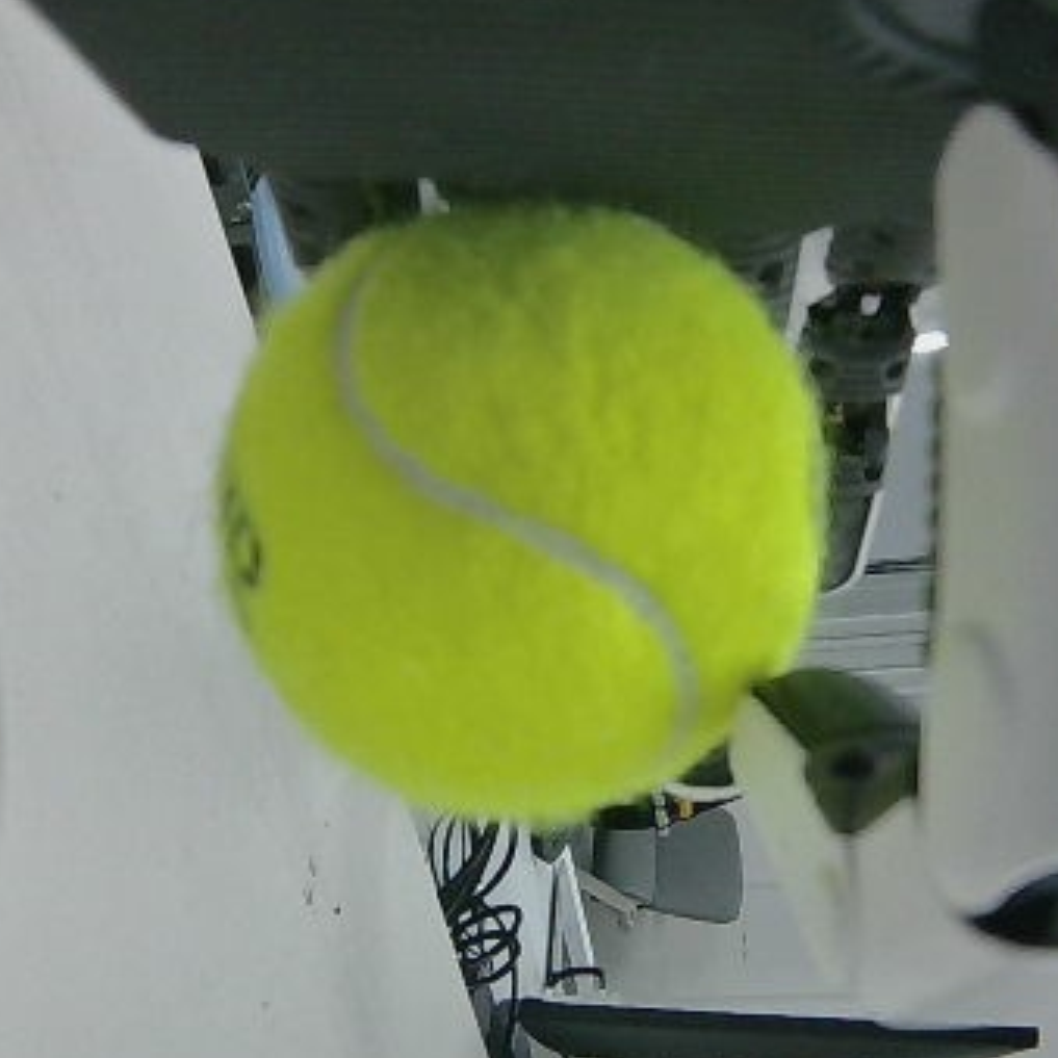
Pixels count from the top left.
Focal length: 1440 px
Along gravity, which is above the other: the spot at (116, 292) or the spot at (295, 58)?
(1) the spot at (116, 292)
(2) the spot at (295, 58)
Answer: (2) the spot at (295, 58)
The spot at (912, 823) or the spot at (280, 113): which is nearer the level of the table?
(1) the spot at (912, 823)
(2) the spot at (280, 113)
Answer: (2) the spot at (280, 113)
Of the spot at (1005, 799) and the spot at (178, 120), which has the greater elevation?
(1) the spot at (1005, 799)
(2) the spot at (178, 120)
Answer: (1) the spot at (1005, 799)
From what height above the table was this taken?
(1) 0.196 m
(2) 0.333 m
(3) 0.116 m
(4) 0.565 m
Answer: (1) 0.196 m
